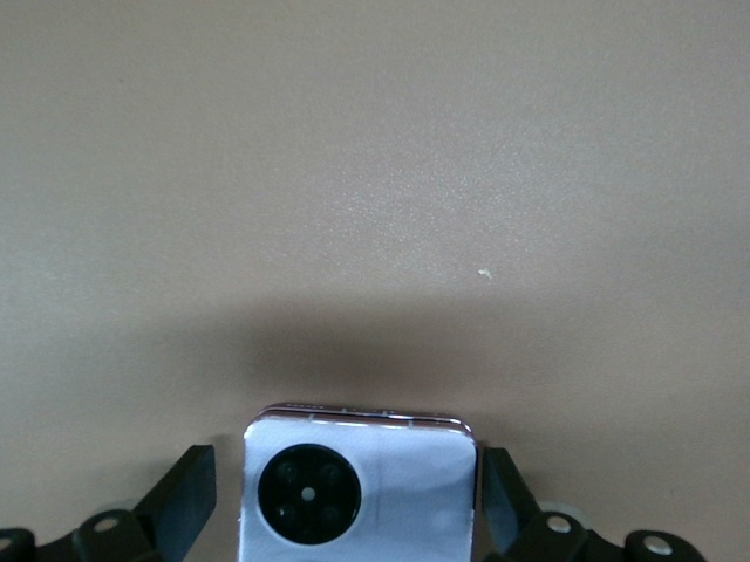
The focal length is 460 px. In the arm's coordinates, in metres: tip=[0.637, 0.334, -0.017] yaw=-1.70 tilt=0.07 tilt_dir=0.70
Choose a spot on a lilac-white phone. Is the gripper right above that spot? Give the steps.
Lilac-white phone: at (347, 485)
Spot straight below the gripper: (350, 457)
Gap right in the picture ≈ 0.002 m
Gap up in the picture ≈ 0.001 m
Picture right, in the arm's axes = (cos(yaw), sin(yaw)) = (cos(-1.70), sin(-1.70)) = (-0.129, -0.992)
Picture up, in the arm's axes = (-sin(yaw), cos(yaw)) = (0.992, -0.129)
Move = gap right × picture right + gap up × picture up = 0.002 × (-0.129, -0.992) + 0.001 × (0.992, -0.129) = (0.001, -0.002) m
Goal = tip + move = (0.637, 0.334) + (0.001, -0.002) = (0.638, 0.332) m
Distance to move = √(0.001² + (-0.002)²) = 0.002 m
Lined up (within 0.02 m)? 0.002 < 0.02, so yes
